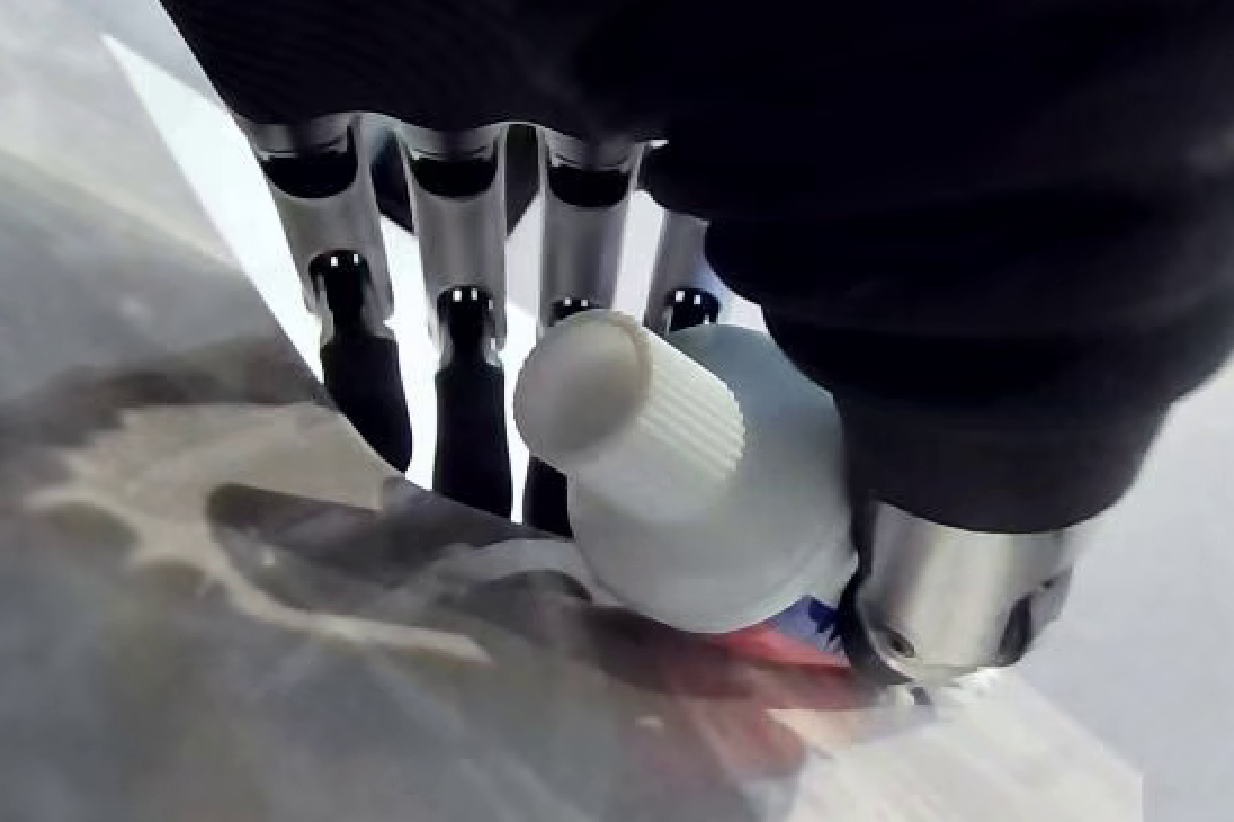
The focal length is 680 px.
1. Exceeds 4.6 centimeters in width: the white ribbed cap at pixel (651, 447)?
no
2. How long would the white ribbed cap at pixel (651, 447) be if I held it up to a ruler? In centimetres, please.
About 3.4 centimeters.
